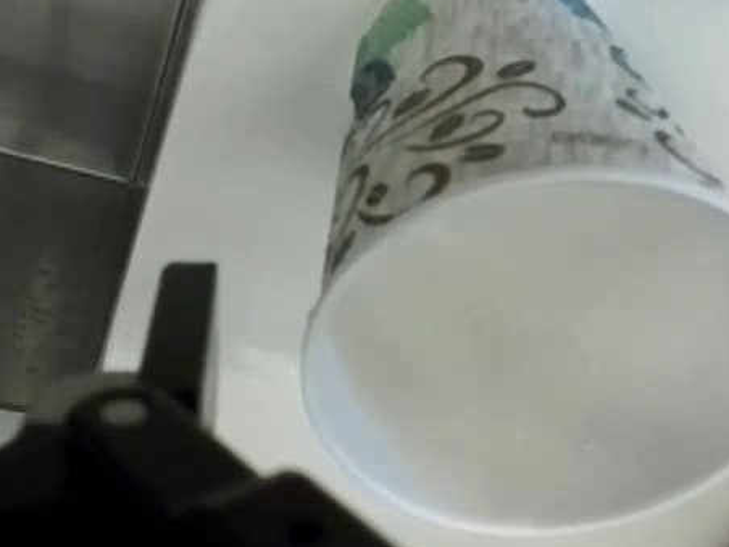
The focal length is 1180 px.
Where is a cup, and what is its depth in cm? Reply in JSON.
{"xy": [534, 433], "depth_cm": 22.6}
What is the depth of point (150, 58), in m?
0.503
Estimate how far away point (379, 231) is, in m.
0.187
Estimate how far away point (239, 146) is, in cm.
31.8
